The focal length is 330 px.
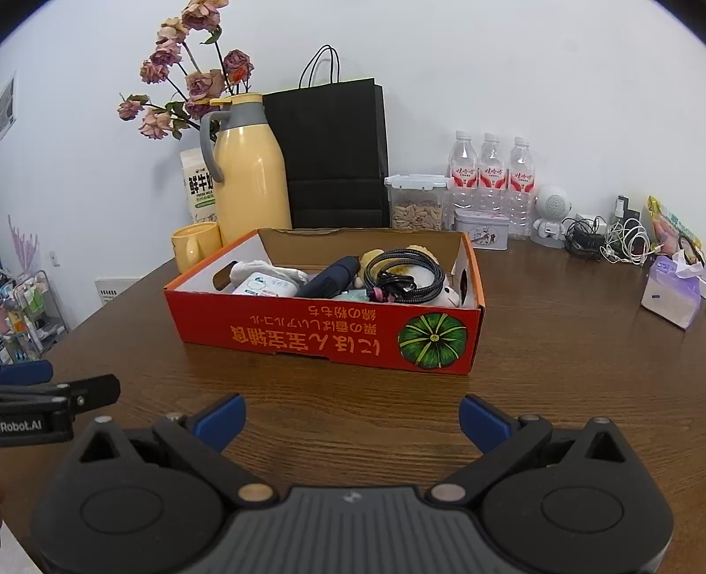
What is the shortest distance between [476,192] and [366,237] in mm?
307

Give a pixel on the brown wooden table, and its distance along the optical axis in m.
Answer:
(573, 353), 0.299 m

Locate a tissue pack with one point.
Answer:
(670, 296)

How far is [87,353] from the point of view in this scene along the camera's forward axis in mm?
349

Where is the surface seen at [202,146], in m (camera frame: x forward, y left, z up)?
(0.441, 0.246, 0.280)

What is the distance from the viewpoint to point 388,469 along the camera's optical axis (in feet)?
0.689

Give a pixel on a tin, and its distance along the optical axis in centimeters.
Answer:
(480, 230), 56.9 centimeters

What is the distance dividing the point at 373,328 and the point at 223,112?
45.8cm

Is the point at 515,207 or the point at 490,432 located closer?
the point at 490,432

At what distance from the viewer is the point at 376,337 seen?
0.933 feet

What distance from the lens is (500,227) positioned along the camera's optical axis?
0.561 meters

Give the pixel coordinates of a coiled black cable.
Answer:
(404,274)

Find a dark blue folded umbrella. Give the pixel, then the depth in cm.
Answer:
(328, 275), 31.9 cm

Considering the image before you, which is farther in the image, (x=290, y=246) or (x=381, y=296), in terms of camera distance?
(x=290, y=246)

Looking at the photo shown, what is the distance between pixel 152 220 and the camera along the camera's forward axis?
0.881m

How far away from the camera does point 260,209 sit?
538 millimetres

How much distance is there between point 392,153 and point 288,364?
1.819ft

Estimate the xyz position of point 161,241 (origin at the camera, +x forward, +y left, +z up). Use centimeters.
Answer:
(91.4, 62.3, 24.9)

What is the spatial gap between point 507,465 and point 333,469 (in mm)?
173

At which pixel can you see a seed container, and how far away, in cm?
[417,203], 57.7 cm

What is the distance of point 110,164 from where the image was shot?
80.6 centimetres

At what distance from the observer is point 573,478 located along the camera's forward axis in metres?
0.051

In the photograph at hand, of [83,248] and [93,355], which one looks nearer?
[93,355]
